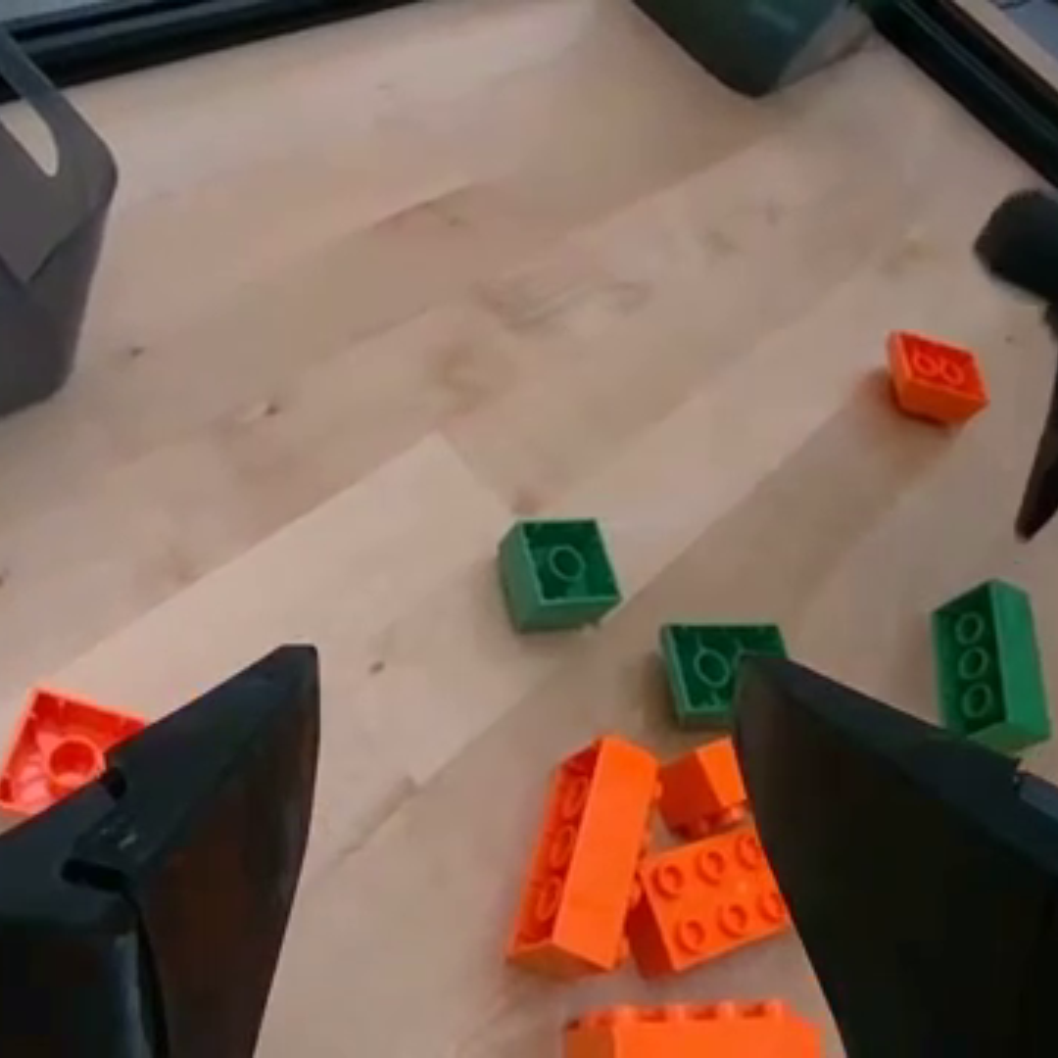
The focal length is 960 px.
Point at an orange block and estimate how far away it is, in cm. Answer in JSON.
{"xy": [580, 886], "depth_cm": 26.3}
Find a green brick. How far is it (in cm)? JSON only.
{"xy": [991, 689], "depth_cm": 35.9}
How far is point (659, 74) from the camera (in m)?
0.543
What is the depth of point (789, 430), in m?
0.431
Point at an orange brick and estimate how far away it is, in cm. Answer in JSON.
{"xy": [709, 909], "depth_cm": 28.5}
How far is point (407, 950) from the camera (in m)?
0.271
